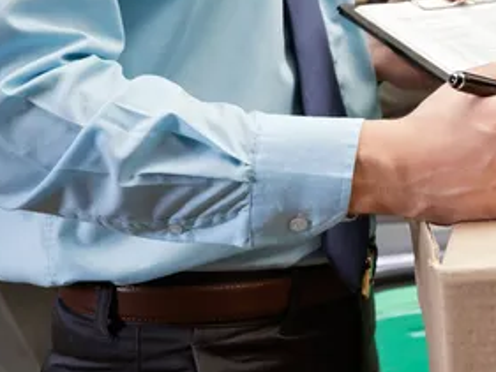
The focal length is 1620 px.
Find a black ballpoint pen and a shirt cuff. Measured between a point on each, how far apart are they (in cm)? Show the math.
Black ballpoint pen: at (484, 85), depth ≈ 99.4 cm
Shirt cuff: at (300, 177), depth ≈ 101.3 cm
Offset across the image ≈ 12.8 cm
Depth offset = 101.3 - 99.4 = 1.9 cm
Straight-line distance = sqrt(offset across the image^2 + depth offset^2) = sqrt(12.8^2 + 1.9^2) = 12.9 cm
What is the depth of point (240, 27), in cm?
111.7
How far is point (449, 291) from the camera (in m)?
0.879
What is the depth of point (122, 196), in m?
1.000
